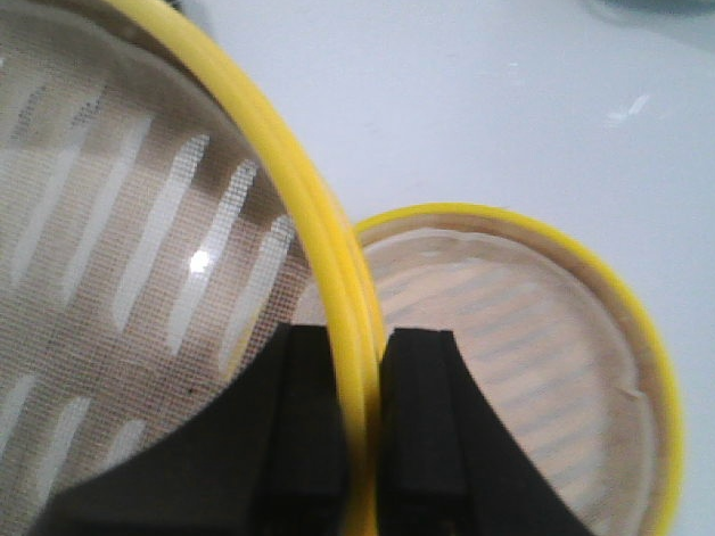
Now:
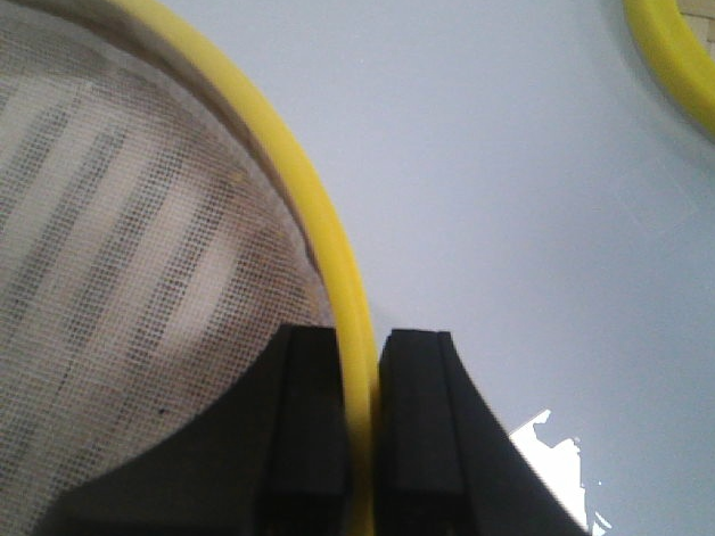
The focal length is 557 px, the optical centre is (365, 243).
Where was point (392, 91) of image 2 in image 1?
[712, 244]
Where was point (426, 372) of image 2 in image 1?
on the gripper
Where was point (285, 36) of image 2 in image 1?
[630, 192]
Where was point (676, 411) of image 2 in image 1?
out of view
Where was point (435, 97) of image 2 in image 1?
out of view
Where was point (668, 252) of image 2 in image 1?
out of view
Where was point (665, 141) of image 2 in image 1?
out of view
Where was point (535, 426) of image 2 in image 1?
out of view
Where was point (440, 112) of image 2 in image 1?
out of view
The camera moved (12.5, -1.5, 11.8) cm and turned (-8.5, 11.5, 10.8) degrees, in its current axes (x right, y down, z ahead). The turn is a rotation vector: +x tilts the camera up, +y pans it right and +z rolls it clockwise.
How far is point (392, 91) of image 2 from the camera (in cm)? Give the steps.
Match in image 1: (712, 244)
Lens distortion: small
Corrected for the turn = (712, 244) rotated by (8.5, -11.5, -10.8) degrees = (565, 114)
Shift in x = 565 − 392 = 173 px
Pixels from centre = 565 − 365 = 200 px
Depth = (focal length × move right − pixels from centre × move ahead) / shift = (557 × 12.5 − 200 × 11.8) / 173 = (6962.5 − 2360) / 173 = 4602.5 / 173 = 26.6 cm
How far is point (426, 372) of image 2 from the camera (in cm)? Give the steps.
Match in image 1: it moves with the camera, so can't triangulate
Depth by eye ≈ 9.8 cm
